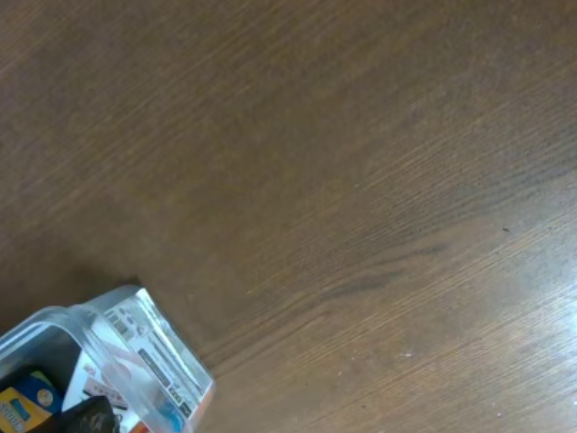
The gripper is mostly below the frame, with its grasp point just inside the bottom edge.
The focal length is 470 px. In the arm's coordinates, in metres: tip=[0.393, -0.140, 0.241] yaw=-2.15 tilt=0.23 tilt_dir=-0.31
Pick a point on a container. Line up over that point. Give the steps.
Container: pixel (109, 337)
Spot straight below the gripper: (361, 230)
Error right in the image ≈ -0.156 m
Error up in the image ≈ -0.058 m
Image right, in the arm's axes = (cos(yaw), sin(yaw)) = (cos(-2.15), sin(-2.15)) = (-0.547, -0.837)
Image up, in the arm's axes = (-sin(yaw), cos(yaw)) = (0.837, -0.547)
Move = error right * image right + error up * image up = -0.156 * (-0.547, -0.837) + (-0.058) * (0.837, -0.547) = (0.037, 0.162) m
Goal = tip + move = (0.393, -0.140) + (0.037, 0.162) = (0.430, 0.022) m
Length of the move = sqrt(0.037^2 + 0.162^2) = 0.166 m
Lined up before the move (within 0.02 m)? 0.166 >= 0.02, so no
